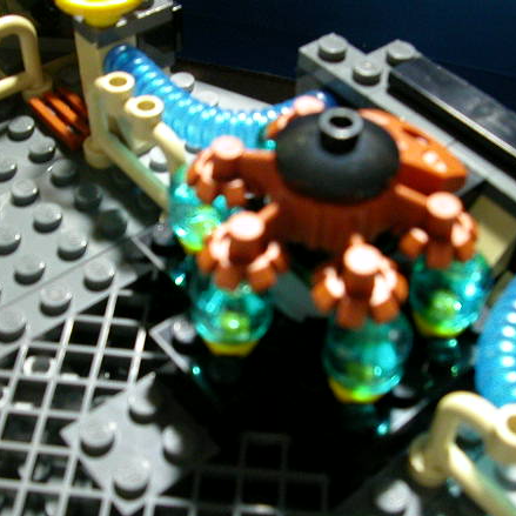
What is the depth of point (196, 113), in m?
0.128
